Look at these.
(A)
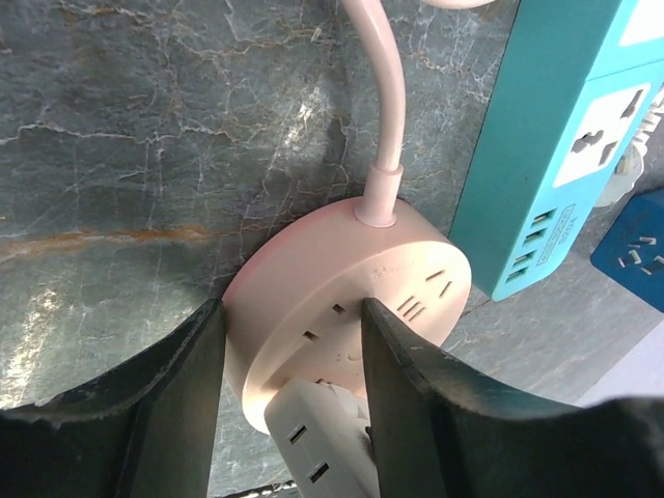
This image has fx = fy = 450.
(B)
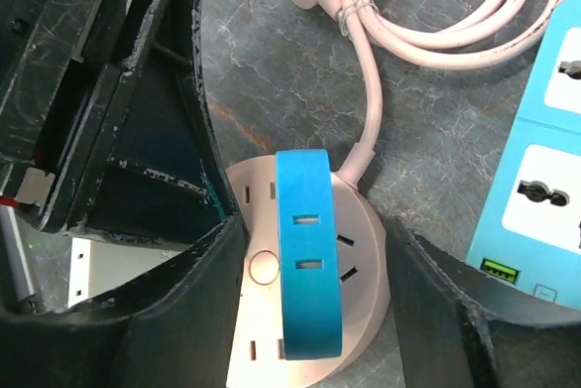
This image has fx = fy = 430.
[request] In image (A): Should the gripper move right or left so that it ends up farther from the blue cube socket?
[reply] left
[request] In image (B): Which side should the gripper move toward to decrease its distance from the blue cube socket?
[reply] right
